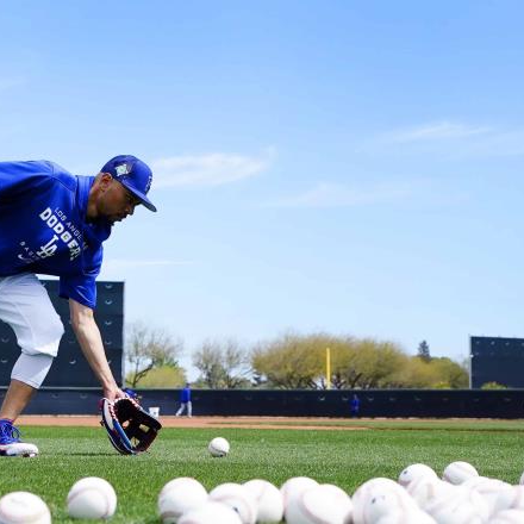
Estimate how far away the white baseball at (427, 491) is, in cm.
345.7
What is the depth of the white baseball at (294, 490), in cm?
342.8
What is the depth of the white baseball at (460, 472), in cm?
448.0
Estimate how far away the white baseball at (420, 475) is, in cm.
391.4
